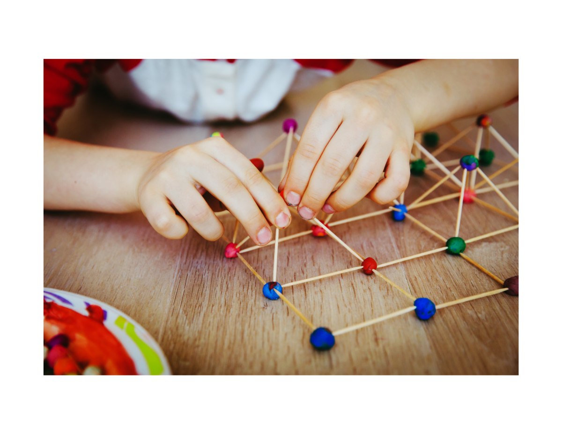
Prompt: Checking: how far is the wooden stick seen at (x=374, y=320) from my camera right now? I need it in mm.
Response: ~257 mm

Prompt: Let's figure out how wide the wooden stick seen at (x=374, y=320) is. I need it in mm.
Response: ~2 mm

